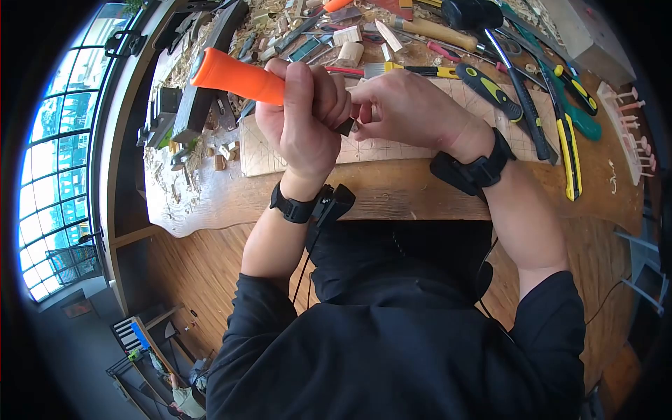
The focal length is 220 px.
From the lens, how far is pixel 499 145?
16.4 cm

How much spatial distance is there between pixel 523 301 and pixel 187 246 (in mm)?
2577

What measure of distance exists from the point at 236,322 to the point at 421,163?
34.5 cm

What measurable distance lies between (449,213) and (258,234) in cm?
27.0

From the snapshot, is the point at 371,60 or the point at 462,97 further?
the point at 371,60

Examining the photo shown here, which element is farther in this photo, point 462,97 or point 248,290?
point 248,290

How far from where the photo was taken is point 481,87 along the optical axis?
196 mm

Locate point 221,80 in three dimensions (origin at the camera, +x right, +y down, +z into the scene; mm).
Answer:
(-84, -94, 99)

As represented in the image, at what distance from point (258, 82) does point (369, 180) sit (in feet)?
0.708

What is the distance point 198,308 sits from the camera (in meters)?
2.218

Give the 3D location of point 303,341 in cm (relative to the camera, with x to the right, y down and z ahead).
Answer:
(-5.8, 14.9, 23.9)

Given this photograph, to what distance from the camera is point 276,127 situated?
15.4 centimetres

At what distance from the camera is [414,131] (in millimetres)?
187

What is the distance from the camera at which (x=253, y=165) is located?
0.341 m

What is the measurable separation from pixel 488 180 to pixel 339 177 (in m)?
0.207

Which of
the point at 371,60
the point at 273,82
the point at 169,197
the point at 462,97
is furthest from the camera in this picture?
the point at 169,197

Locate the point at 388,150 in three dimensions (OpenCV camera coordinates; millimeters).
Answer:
(53, -100, 273)

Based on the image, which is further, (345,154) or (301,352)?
(345,154)

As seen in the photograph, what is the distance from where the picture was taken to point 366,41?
0.248 m

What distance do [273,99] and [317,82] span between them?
1.70 inches

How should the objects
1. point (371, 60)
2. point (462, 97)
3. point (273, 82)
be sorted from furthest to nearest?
point (371, 60)
point (462, 97)
point (273, 82)

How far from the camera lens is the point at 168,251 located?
6.959ft

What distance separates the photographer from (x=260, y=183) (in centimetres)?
36.1
